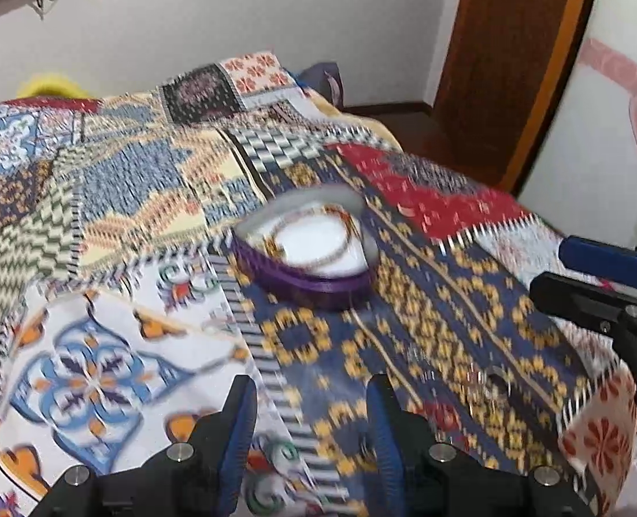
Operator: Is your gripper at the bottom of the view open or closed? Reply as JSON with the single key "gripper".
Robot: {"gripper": "open"}
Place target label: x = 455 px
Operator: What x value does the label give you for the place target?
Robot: 455 px
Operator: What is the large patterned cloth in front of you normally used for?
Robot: Covering a bed
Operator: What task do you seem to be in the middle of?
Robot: Handling jewelry on a bed
Operator: What's the length of the vector from the purple heart-shaped jewelry box at <309, 256> to the patchwork bedspread at <92, 282>? Give it in millimetres. Answer in JSON.
Robot: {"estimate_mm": 167}
